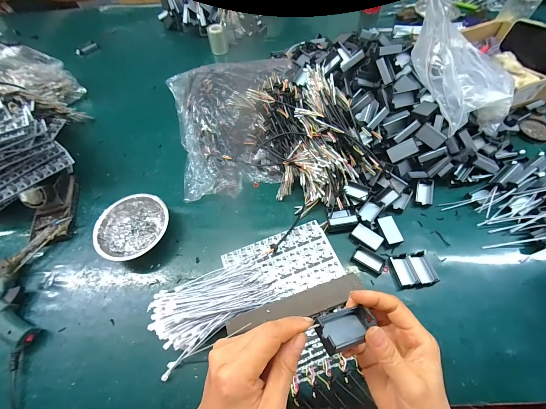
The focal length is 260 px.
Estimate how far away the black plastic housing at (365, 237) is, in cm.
45.5
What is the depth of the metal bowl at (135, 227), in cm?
47.2
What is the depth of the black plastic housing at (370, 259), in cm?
44.1
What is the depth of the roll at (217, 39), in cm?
76.6
